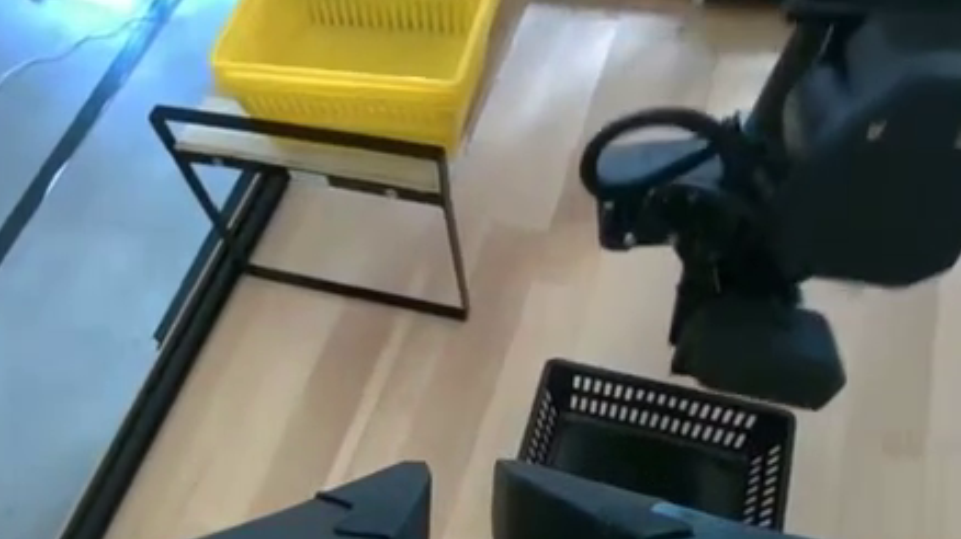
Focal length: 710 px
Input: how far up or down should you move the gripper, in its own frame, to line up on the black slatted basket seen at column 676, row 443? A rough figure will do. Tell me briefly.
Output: The gripper should go 16 cm down.
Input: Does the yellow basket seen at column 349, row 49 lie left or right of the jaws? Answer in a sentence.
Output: The lateral correction needed for the yellow basket seen at column 349, row 49 is to the left.
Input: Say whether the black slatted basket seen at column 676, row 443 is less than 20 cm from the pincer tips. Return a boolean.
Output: false
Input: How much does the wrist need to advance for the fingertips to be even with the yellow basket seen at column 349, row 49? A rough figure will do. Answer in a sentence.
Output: Along the gripper's pointing direction, the yellow basket seen at column 349, row 49 lies ahead of the fingertips by 43 cm.
